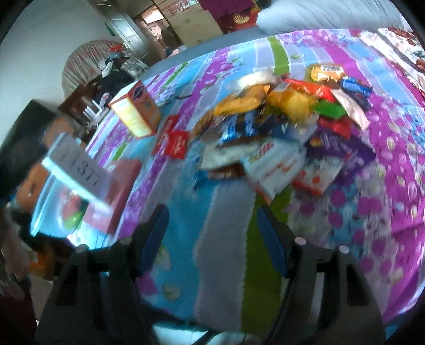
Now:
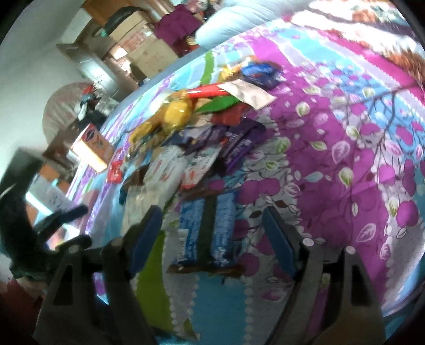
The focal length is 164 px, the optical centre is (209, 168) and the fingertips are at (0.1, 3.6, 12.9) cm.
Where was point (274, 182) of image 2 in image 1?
[378, 203]
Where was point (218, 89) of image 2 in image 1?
[327, 94]
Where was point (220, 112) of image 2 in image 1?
[330, 119]
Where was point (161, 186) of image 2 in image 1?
[279, 177]
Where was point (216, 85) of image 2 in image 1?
[322, 88]
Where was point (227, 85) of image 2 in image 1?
[336, 94]
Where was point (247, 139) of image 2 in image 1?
[360, 158]
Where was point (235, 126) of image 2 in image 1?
[347, 140]
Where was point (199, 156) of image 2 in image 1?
[323, 162]
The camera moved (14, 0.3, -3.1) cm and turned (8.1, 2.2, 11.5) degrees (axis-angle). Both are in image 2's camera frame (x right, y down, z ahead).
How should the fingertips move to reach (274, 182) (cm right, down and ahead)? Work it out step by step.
Same point in image 1: (378, 203)
Lens distortion: too large to triangulate
Depth: about 14.2 cm
Right of the camera: about 6.0 cm
Down from the camera: about 1.3 cm
From the fingertips = (right, down, depth) - fingertips = (6.0, 1.3, 14.2) - (0.1, 3.6, 12.9) = (5.9, -2.3, 1.3) cm
Between the fingers? no
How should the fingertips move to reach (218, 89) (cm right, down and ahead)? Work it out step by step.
Same point in image 1: (327, 94)
Lens distortion: too large to triangulate
Depth: about 24.4 cm
Right of the camera: about 1.5 cm
Down from the camera: about -12.8 cm
From the fingertips = (right, down, depth) - fingertips = (1.5, -12.8, 24.4) - (0.1, 3.6, 12.9) = (1.4, -16.4, 11.5) cm
Between the fingers? no
